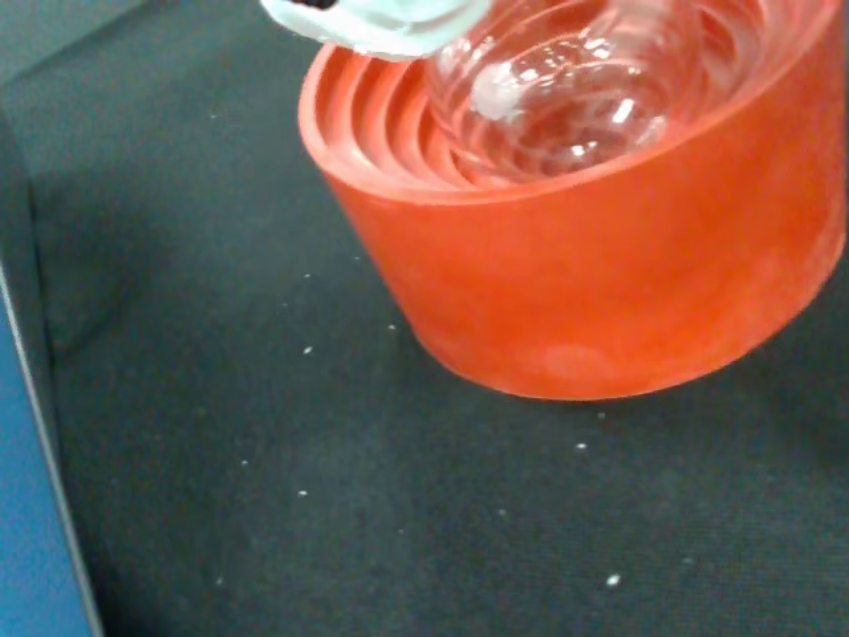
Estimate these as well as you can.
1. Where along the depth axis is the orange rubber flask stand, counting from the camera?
12.2 centimetres
